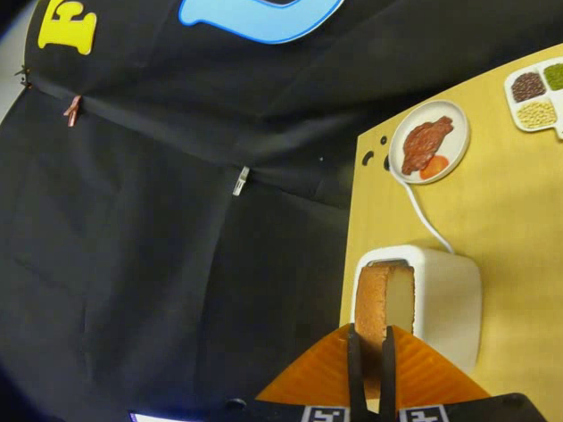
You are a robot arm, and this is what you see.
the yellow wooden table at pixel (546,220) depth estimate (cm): 27.9
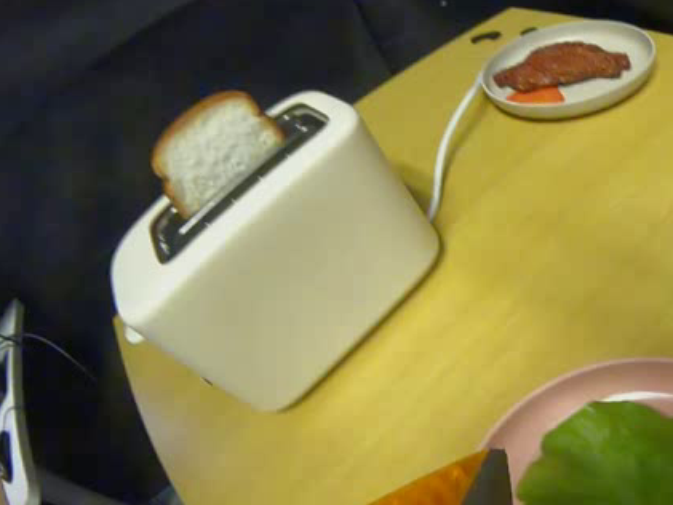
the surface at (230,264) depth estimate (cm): 35.3
